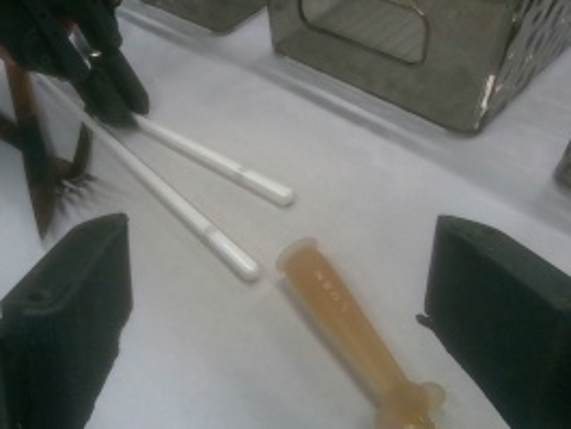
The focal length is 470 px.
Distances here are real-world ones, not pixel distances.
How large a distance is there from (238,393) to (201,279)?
0.181 ft

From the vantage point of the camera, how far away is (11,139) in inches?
11.01

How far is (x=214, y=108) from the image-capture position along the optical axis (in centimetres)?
29.1

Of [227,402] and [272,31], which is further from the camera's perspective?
[272,31]

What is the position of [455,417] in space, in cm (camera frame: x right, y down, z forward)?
(5.9, 7.1, 17.1)

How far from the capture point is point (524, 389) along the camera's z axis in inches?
3.06

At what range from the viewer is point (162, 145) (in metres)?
0.272

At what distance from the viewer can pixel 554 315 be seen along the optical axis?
7.1 cm

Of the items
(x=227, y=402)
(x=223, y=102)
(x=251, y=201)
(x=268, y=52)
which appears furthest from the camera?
(x=268, y=52)

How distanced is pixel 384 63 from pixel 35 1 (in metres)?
0.182

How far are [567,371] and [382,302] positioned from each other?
0.129 meters

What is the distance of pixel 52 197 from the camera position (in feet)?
0.807

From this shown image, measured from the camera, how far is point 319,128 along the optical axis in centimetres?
27.2

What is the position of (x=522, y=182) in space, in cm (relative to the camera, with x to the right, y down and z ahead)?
(11.2, -1.6, 23.6)

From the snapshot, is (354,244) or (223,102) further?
(223,102)

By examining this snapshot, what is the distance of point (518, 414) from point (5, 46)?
0.807 ft

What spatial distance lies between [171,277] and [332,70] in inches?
6.43

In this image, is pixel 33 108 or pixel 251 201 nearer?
pixel 251 201

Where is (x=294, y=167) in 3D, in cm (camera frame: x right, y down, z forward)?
(0.4, -2.6, 25.4)

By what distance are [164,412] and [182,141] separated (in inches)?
6.07

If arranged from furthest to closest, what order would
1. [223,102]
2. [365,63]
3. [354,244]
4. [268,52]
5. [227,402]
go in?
1. [268,52]
2. [223,102]
3. [365,63]
4. [354,244]
5. [227,402]

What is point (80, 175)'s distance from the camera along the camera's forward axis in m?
0.258

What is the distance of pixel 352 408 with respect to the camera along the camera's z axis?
174mm
